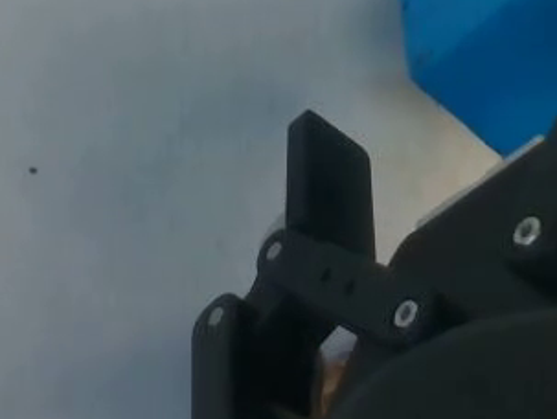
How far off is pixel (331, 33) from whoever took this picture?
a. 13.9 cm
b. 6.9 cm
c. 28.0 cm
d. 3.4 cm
c. 28.0 cm
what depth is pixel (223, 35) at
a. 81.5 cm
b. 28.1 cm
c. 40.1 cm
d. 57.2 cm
b. 28.1 cm
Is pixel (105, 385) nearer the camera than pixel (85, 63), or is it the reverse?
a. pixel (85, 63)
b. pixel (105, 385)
a. pixel (85, 63)
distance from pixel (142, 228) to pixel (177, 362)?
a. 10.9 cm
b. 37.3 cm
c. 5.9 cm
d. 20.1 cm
c. 5.9 cm
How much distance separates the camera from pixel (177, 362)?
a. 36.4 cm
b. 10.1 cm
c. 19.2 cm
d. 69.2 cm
a. 36.4 cm
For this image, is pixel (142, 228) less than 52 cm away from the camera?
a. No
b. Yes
b. Yes
